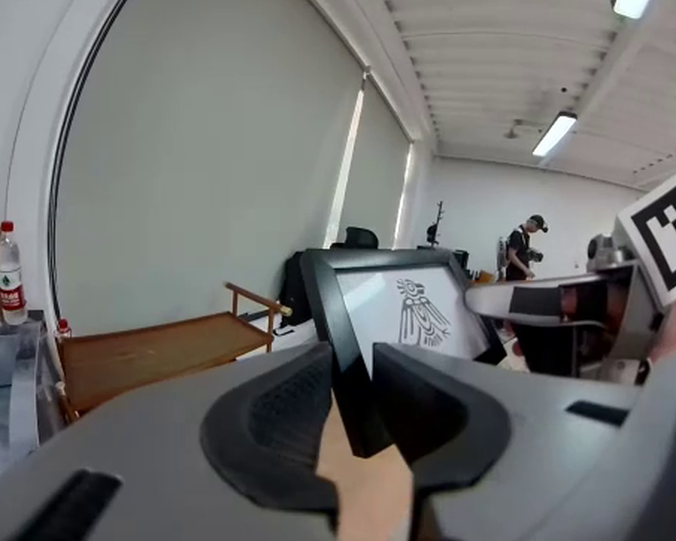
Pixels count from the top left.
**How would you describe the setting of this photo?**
The setting is an indoor room with white walls, a white ceiling and large pale blinds.

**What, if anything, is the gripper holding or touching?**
The gripper is holding the edge of a black picture frame.

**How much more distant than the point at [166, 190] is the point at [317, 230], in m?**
1.00 meters

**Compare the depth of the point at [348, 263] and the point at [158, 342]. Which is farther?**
the point at [158, 342]

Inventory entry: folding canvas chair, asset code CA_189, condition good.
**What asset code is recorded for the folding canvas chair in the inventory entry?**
The recorded asset code is CA_189.

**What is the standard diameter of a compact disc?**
A standard compact disc has a diameter of 120 millimetres.

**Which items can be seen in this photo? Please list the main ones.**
Picture frame, folding chair, bottles, person, ceiling lights, window blinds

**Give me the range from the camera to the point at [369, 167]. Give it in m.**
2.23 meters

